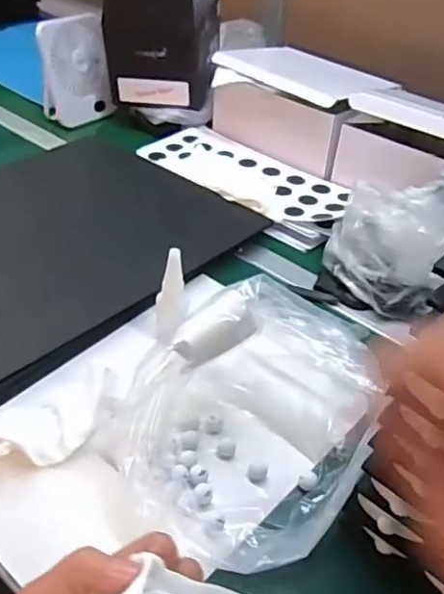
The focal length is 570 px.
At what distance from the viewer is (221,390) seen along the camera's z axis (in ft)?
1.831

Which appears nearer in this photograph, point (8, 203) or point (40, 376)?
point (40, 376)

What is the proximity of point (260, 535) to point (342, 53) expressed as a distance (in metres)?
1.575

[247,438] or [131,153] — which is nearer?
[247,438]

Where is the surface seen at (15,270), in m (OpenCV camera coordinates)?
(-0.265, -0.032, 0.748)

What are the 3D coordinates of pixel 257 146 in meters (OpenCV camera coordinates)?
(0.063, -0.259, 1.033)

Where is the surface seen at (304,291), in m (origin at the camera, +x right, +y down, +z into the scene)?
(0.103, -0.005, 0.710)

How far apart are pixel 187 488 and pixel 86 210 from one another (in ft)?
1.686

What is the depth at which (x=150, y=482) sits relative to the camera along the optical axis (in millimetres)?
450

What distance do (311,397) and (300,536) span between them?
0.536 feet

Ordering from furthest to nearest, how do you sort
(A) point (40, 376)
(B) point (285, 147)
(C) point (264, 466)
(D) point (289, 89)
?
(B) point (285, 147), (D) point (289, 89), (A) point (40, 376), (C) point (264, 466)

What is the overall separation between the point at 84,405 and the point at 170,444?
84 mm

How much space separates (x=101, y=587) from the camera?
0.257 m

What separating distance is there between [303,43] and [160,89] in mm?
899

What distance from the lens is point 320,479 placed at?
479 millimetres

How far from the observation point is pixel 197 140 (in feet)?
3.254

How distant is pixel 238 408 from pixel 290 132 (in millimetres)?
613

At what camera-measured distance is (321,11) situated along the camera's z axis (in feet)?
5.469

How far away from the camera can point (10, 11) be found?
1502 millimetres

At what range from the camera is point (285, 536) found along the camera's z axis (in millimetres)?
429

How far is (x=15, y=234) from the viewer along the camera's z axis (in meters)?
0.790

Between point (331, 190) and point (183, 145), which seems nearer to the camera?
point (331, 190)

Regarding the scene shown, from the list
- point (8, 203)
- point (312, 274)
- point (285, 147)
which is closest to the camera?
point (312, 274)
